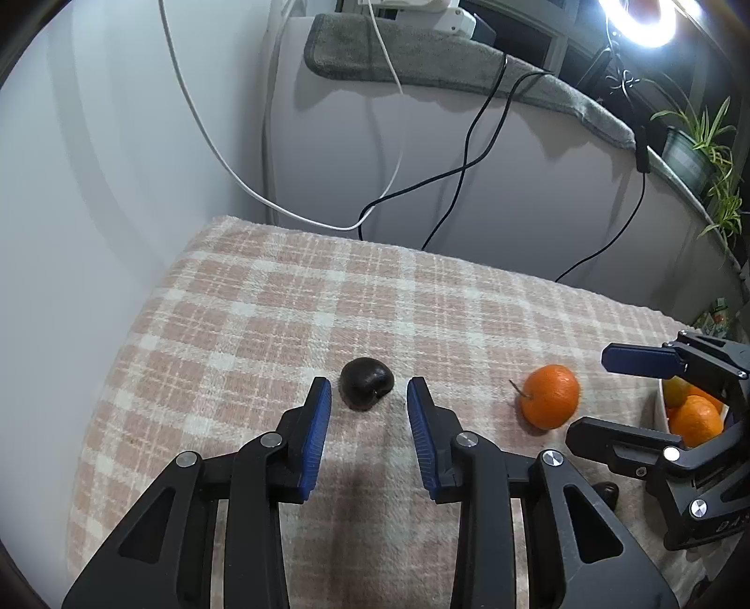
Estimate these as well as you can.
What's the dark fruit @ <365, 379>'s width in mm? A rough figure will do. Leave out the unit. 25
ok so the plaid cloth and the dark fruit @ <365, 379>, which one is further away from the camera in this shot plaid cloth
